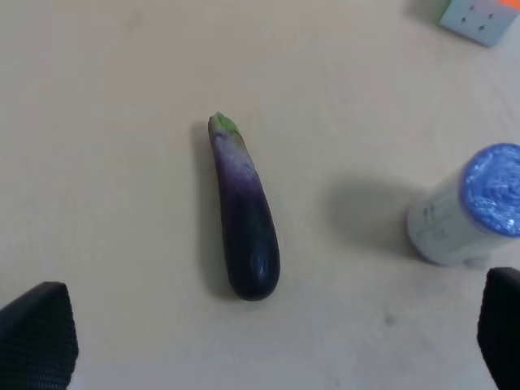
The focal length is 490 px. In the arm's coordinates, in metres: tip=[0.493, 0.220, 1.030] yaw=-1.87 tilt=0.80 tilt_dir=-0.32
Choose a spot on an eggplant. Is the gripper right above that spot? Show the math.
Eggplant: at (252, 253)
Spot straight below the gripper: (265, 373)
Gap right in the picture ≈ -0.008 m
Gap up in the picture ≈ 0.080 m
Picture right, in the arm's axes = (cos(yaw), sin(yaw)) = (cos(-1.87), sin(-1.87)) = (-0.295, -0.956)
Picture up, in the arm's axes = (-sin(yaw), cos(yaw)) = (0.956, -0.295)
Move = gap right · picture right + gap up · picture up = -0.008 · (-0.295, -0.956) + 0.080 · (0.956, -0.295) = (0.079, -0.016) m
New position = tip + move = (0.493, 0.220) + (0.079, -0.016) = (0.572, 0.204) m
Distance to move = √(0.079² + (-0.016)²) = 0.081 m
Lined up (within 0.02 m)? 0.081 ≥ 0.02, so no
